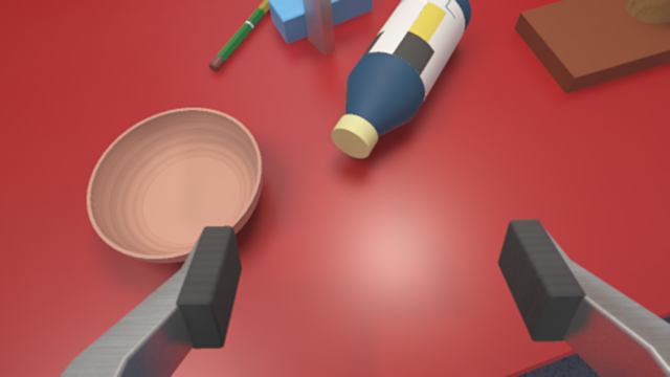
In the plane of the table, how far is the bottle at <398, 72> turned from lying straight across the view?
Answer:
60 deg
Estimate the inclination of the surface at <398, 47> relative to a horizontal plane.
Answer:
2 deg
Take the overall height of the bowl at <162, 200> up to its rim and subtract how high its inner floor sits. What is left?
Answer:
3.2 centimetres
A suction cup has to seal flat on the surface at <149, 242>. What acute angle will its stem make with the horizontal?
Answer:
52 deg
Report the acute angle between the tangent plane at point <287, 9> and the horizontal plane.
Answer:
0 deg
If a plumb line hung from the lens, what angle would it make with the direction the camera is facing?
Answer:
30 deg
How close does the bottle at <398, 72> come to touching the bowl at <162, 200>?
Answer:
5.1 centimetres
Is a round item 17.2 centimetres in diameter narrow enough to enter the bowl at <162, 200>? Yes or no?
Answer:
no
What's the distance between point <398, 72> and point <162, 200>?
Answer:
19.2 centimetres
